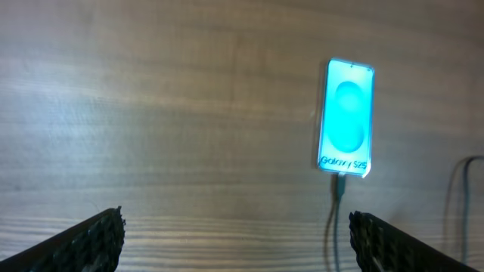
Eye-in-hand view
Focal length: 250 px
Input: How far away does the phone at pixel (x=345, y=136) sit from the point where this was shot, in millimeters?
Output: About 315 millimeters.
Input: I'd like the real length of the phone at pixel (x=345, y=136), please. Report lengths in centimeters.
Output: About 14.7 centimeters.
